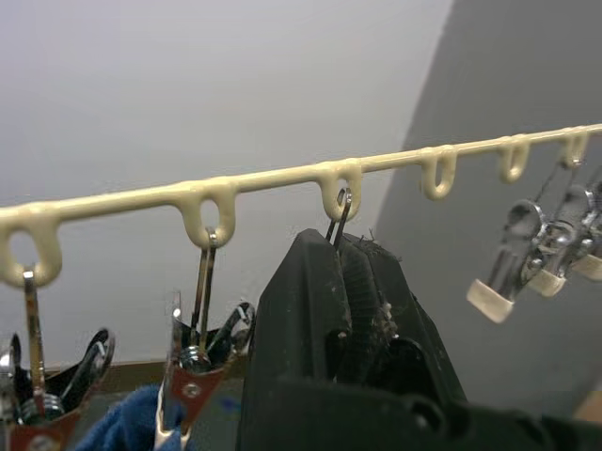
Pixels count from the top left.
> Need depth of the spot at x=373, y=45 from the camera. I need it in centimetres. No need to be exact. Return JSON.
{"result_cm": 72}
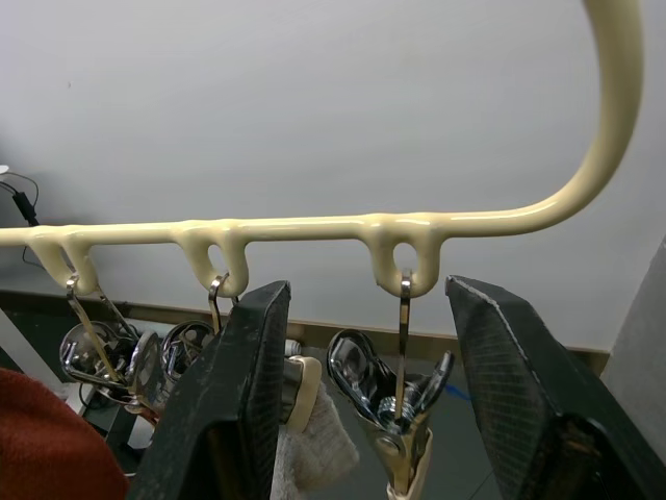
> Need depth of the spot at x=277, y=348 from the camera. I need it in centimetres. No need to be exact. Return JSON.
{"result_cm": 8}
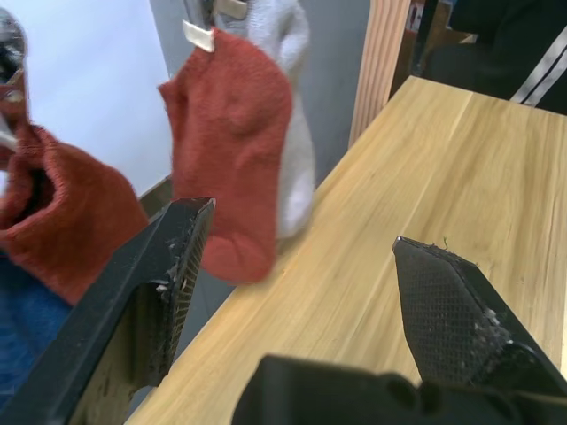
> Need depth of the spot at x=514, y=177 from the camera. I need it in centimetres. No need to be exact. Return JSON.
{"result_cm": 37}
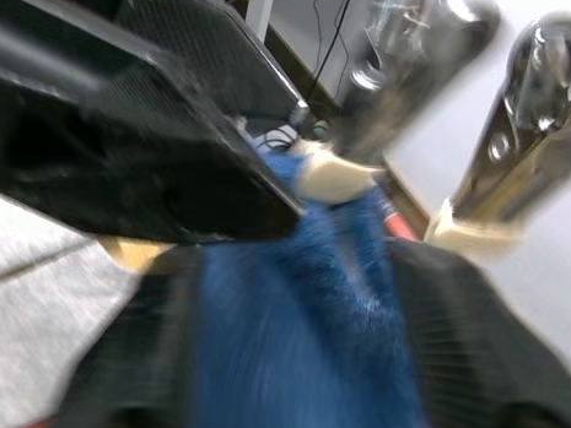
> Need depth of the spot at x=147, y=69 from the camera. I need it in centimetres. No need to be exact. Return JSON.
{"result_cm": 6}
